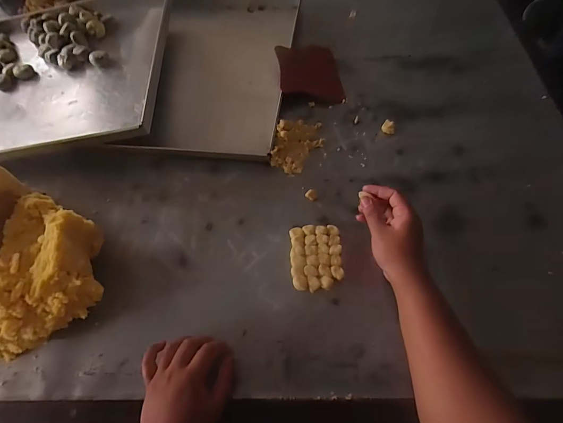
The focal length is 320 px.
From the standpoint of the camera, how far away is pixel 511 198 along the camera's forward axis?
0.53m

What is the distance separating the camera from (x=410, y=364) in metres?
0.41

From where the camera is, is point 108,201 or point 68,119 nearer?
point 108,201

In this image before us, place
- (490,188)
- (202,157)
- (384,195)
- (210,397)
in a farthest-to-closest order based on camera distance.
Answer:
1. (202,157)
2. (490,188)
3. (384,195)
4. (210,397)

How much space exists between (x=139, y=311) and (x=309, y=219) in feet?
1.00

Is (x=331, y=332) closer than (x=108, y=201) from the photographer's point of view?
Yes

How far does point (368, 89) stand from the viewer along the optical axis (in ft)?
2.22

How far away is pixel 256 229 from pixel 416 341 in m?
0.29

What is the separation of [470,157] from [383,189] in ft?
0.88

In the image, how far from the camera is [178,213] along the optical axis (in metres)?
0.58

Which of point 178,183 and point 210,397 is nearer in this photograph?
point 210,397

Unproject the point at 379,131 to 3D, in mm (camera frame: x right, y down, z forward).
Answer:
(190, -155, 628)

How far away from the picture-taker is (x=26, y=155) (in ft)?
1.84

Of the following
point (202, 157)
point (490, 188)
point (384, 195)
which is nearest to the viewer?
point (384, 195)

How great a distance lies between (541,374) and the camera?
1.328 feet

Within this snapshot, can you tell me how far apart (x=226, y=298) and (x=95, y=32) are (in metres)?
0.72

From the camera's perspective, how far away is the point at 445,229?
20.68 inches

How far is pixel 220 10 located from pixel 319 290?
789 mm

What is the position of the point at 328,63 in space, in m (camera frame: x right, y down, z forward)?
(0.101, -0.319, 0.697)

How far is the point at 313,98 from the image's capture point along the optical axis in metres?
0.69

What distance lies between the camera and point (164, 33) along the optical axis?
723mm

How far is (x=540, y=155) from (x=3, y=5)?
144.8 centimetres

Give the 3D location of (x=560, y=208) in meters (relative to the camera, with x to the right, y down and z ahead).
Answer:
(0.492, -0.006, 0.570)
